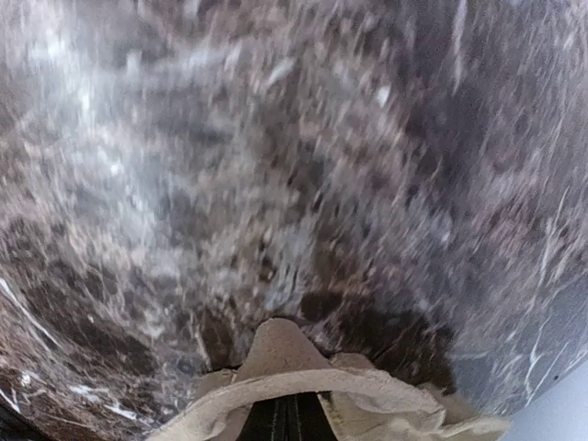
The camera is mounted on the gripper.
Give the depth of pixel (450, 269) relative to the camera.
(A) 0.08 metres
(B) 0.05 metres
(C) 0.12 metres
(D) 0.19 metres
(C) 0.12 metres

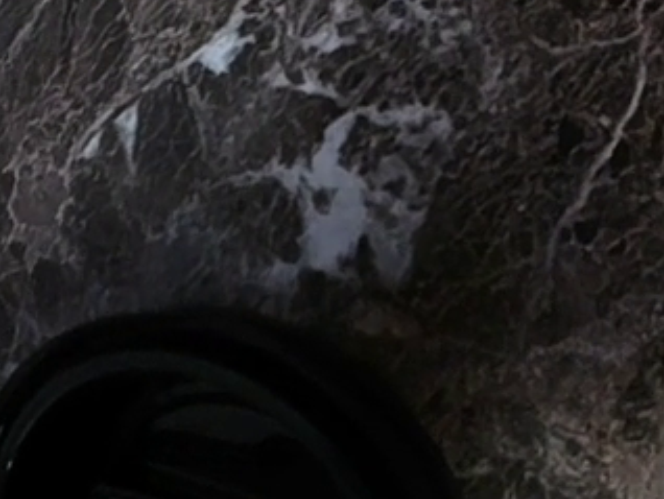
Give the depth of pixel (575, 97) relative to the camera.
(A) 0.11 metres
(B) 0.03 metres
(C) 0.05 metres
(D) 0.22 metres
(A) 0.11 metres

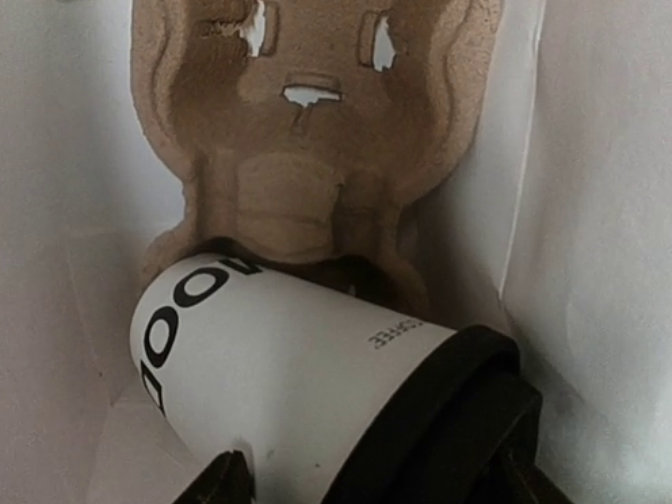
Give the depth of pixel (212, 424) relative to the camera.
(A) 0.10 metres
(B) 0.15 metres
(A) 0.10 metres

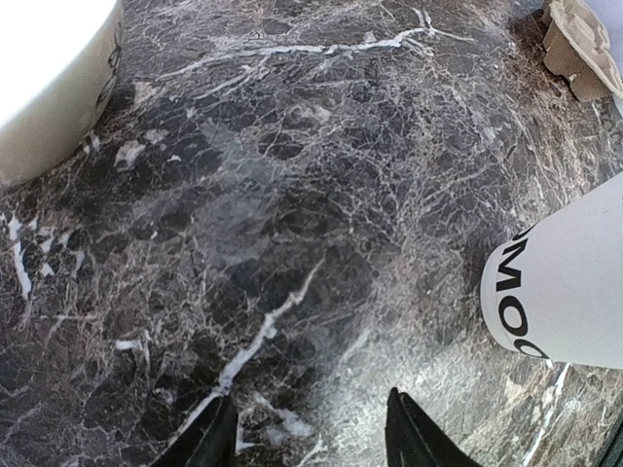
Give the depth of pixel (188, 255) relative to the camera.
(A) 0.03 metres
(B) 0.06 metres
(C) 0.13 metres
(D) 0.26 metres
(C) 0.13 metres

